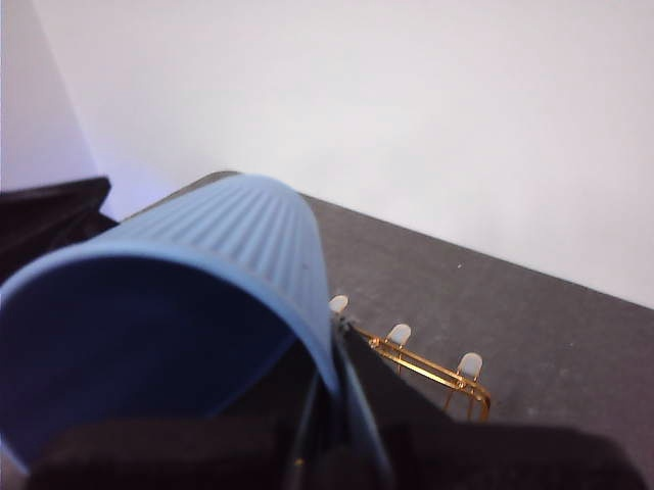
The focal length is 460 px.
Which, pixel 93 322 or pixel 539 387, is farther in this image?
pixel 539 387

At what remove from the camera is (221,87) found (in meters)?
0.951

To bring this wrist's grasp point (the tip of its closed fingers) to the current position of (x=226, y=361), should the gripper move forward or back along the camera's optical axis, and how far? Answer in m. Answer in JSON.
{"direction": "forward", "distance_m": 0.051}

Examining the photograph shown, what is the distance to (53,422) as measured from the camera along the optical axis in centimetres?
12.0

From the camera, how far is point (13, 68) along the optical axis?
3.584 ft

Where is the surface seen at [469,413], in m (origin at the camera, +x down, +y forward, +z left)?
(0.207, 0.559, -0.162)

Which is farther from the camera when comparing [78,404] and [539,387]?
[539,387]

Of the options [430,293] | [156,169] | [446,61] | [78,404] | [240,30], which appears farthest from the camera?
[156,169]

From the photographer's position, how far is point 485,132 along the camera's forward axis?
71.4 centimetres

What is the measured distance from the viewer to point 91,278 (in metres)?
0.132

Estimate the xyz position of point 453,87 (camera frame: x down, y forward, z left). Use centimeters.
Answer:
(-23.7, 70.1, -17.9)

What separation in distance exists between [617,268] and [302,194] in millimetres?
604

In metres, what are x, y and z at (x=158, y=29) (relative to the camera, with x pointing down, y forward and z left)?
(-0.436, 0.939, 0.358)

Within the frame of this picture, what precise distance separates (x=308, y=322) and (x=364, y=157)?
0.796 metres

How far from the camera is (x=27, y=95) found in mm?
1137

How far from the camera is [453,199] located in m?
0.814

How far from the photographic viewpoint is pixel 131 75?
1.075 meters

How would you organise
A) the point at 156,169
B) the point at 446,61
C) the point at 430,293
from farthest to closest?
the point at 156,169 > the point at 430,293 > the point at 446,61

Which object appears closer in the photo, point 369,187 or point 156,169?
point 369,187

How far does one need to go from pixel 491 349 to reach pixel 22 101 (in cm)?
121.1

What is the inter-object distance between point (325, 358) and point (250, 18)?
846 mm

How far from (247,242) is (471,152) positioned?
2.298 ft

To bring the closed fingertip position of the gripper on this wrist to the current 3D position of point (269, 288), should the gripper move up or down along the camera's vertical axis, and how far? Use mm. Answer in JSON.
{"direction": "up", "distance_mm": 21}

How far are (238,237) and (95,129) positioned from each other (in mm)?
1388

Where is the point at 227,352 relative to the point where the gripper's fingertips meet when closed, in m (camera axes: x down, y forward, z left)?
(0.012, 0.054, 0.042)

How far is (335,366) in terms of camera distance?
4.33 inches

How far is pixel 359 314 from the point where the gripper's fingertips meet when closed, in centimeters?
59.8
